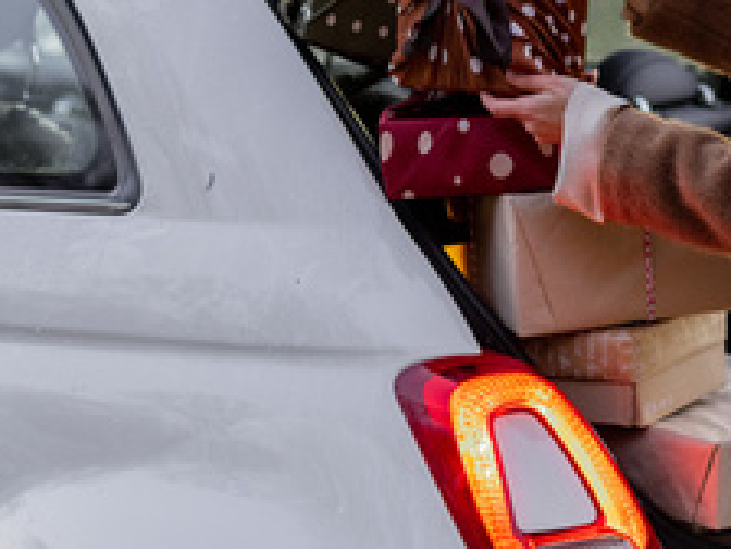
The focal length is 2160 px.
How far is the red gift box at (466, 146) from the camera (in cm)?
265.2
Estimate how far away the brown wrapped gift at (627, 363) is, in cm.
274.6
